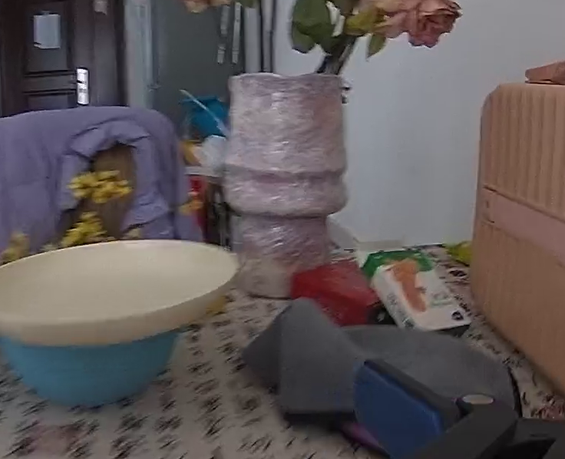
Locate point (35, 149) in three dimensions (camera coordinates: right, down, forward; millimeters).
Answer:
(-553, -184, 1197)

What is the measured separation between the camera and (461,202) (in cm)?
92.0

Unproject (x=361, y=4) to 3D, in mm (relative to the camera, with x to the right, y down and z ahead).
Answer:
(86, -224, 544)

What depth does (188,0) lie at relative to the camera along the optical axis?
1.954 feet

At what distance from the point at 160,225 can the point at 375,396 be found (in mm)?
1120

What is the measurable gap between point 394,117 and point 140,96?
3.88 meters

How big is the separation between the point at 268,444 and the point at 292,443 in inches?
0.65

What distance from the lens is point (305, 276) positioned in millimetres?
591

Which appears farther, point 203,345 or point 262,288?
point 262,288

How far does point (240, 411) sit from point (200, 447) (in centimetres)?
5.2

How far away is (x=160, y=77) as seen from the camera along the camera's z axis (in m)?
3.04

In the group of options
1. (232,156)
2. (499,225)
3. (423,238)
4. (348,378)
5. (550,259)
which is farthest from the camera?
(423,238)

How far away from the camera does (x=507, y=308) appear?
19.27 inches

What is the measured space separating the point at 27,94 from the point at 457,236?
175.72 inches

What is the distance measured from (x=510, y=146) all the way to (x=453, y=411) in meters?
0.43

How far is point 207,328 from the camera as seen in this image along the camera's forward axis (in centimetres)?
53.8

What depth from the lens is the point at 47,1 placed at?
4332 millimetres

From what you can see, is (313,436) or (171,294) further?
(171,294)

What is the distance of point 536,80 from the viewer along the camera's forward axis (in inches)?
18.56

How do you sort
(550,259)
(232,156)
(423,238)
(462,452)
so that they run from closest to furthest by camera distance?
(462,452) → (550,259) → (232,156) → (423,238)

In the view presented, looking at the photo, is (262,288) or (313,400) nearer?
(313,400)

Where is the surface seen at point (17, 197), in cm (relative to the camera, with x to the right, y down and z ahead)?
(-58.4, -7.2, 117.0)

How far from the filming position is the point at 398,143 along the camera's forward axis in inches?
46.65
